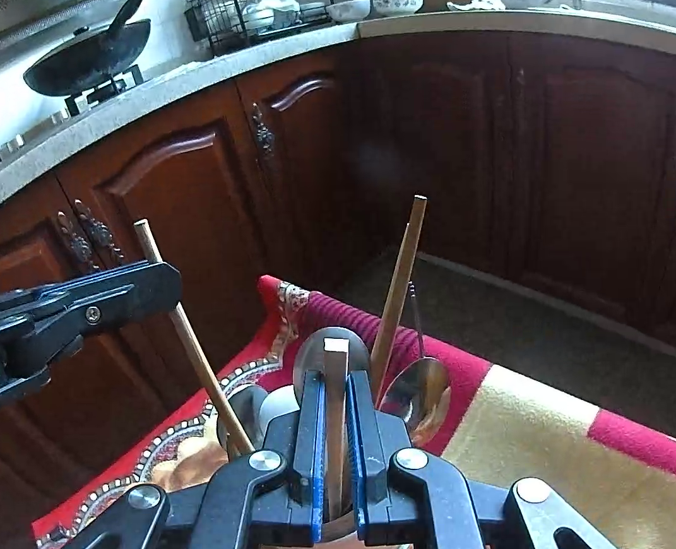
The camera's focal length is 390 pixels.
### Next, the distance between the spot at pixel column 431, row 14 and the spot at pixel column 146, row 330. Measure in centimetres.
92.3 centimetres.

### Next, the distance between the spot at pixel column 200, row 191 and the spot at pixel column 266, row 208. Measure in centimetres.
17.5 centimetres.

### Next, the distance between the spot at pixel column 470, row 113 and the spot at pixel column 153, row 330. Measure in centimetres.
85.7 centimetres.

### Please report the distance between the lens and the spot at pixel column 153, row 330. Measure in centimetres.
73.6 centimetres.

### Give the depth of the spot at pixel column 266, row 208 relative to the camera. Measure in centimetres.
86.9 centimetres.

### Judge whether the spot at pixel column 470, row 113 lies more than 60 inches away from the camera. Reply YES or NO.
NO.

